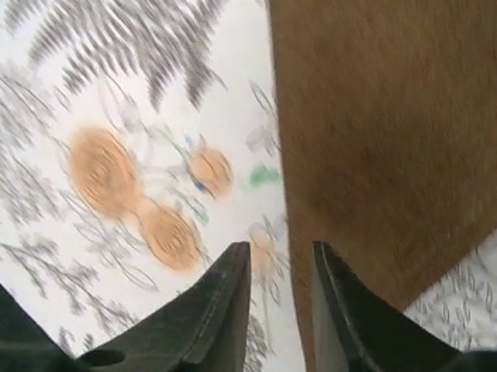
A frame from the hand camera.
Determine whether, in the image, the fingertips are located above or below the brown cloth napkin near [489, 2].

below

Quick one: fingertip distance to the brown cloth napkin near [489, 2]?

around 86 millimeters

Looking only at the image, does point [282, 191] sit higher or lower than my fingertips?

higher

